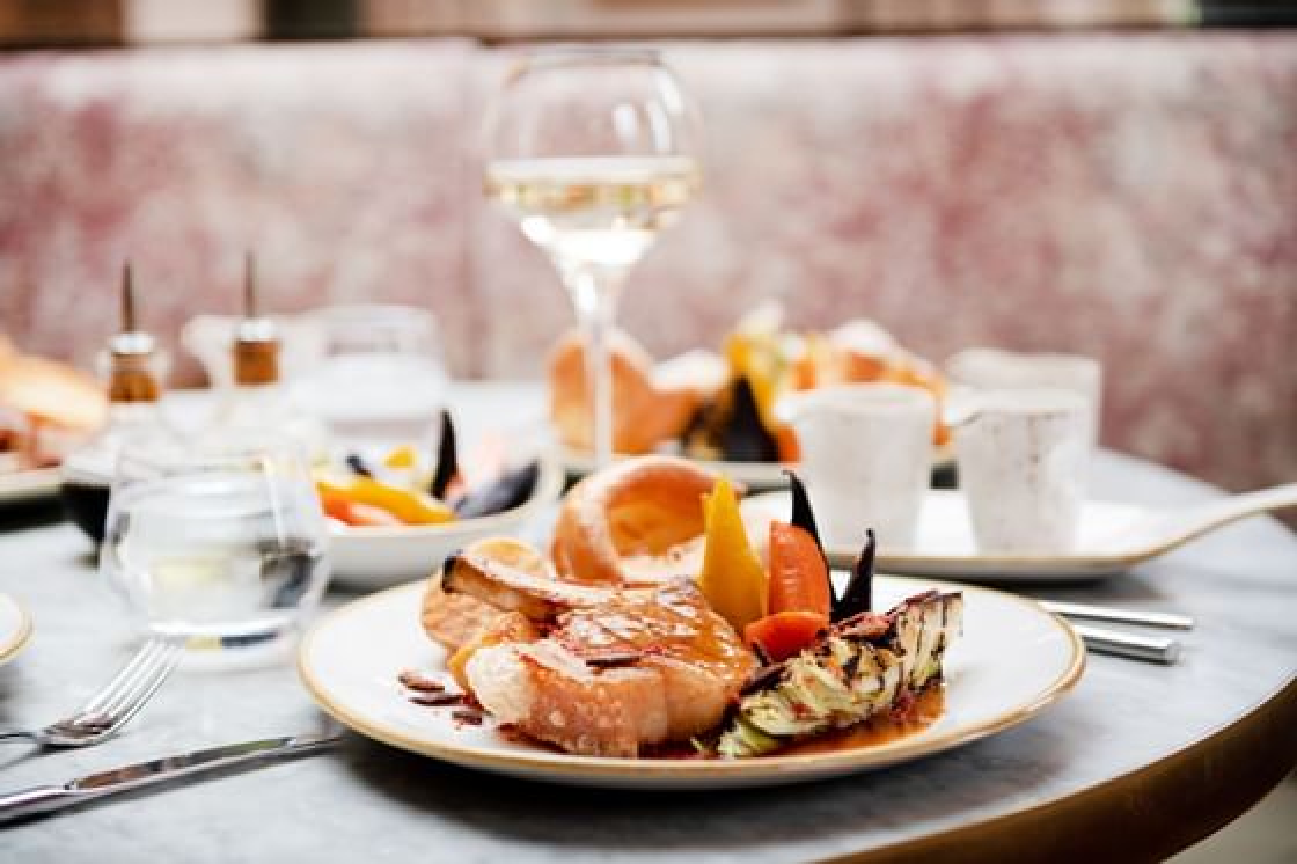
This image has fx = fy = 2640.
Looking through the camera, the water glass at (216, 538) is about 1.056 meters away.
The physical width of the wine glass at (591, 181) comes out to 0.109 meters.
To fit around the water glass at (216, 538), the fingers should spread 0.091 meters.
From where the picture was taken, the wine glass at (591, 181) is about 1.348 meters away.
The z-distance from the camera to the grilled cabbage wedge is 0.898 meters.
